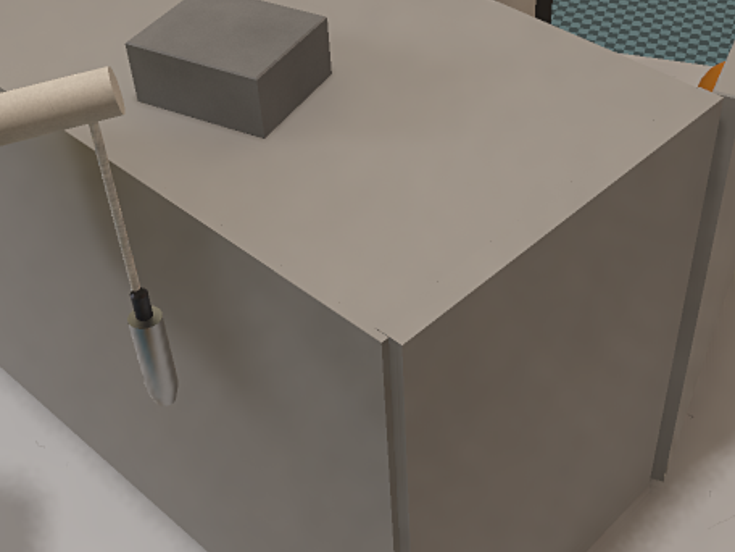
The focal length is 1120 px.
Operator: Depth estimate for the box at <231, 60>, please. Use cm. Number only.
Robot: 47.2
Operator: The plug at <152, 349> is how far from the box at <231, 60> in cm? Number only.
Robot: 15.6
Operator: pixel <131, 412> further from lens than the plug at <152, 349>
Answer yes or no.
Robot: yes
